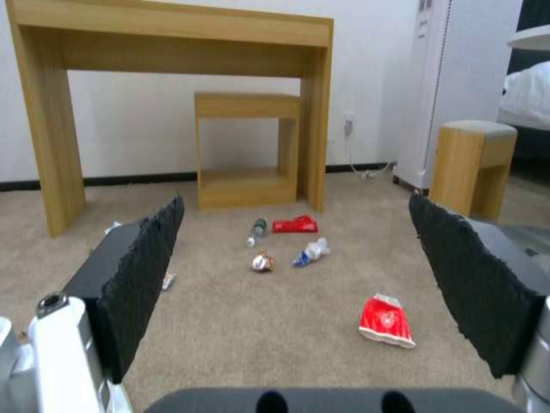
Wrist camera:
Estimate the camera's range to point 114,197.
1.68 m
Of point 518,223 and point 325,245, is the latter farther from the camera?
no
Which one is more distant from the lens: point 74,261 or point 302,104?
point 302,104
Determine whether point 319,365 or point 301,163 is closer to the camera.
point 319,365
